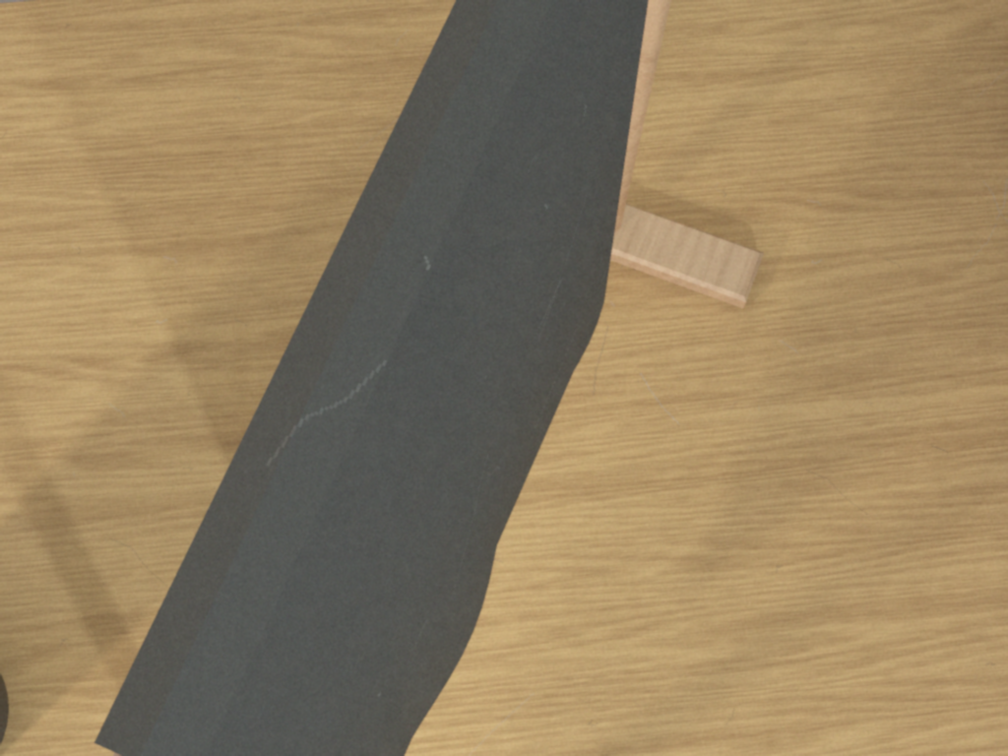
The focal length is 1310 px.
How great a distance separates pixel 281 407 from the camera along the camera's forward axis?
0.722 feet

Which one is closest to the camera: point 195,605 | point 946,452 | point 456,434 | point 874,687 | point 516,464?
point 195,605

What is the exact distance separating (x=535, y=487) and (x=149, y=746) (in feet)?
1.471

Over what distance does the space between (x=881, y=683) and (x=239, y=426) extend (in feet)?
1.088

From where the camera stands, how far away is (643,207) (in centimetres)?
69.5

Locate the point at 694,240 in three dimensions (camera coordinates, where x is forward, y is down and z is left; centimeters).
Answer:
(67.6, -7.1, -9.8)

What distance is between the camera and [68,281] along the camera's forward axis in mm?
676

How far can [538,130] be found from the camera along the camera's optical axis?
0.285 metres

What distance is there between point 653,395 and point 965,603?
0.179m

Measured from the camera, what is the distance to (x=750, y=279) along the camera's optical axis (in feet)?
2.195

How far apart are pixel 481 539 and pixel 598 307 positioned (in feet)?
0.465

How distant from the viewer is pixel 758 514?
2.099ft

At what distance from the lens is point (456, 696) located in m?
0.608

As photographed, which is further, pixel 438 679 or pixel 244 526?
pixel 438 679

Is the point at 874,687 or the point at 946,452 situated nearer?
the point at 874,687

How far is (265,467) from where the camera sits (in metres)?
0.215

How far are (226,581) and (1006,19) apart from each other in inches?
26.20

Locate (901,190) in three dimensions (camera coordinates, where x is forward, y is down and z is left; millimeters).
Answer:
(701, -100, -212)

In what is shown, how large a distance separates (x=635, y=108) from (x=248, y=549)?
39.1 centimetres

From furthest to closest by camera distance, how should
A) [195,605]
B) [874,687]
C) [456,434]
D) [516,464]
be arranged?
[874,687], [516,464], [456,434], [195,605]

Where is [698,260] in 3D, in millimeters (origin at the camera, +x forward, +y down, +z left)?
(672, -60, -100)

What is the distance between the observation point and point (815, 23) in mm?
736

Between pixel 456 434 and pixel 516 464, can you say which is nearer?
pixel 456 434
